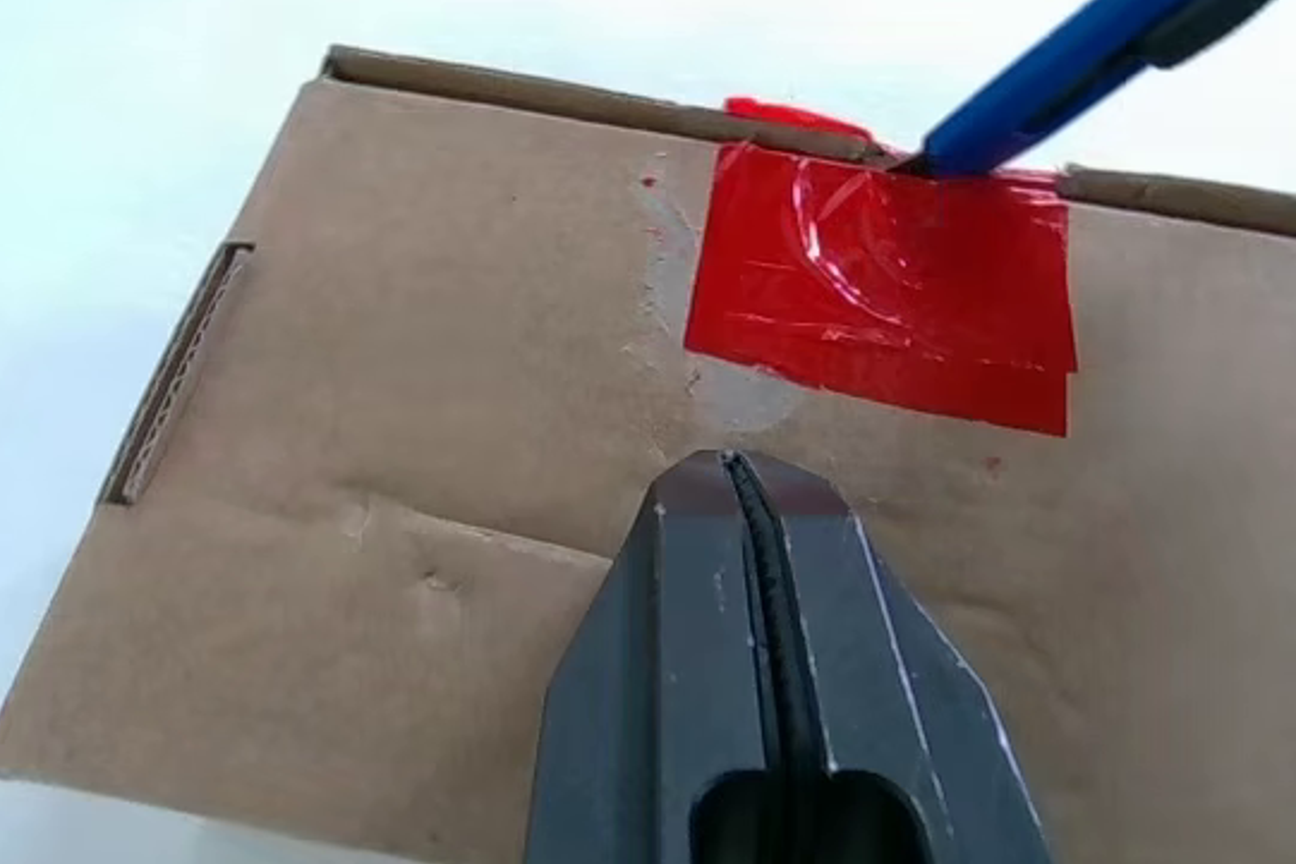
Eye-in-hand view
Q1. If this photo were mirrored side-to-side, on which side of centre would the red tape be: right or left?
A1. left

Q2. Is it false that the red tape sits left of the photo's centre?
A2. yes

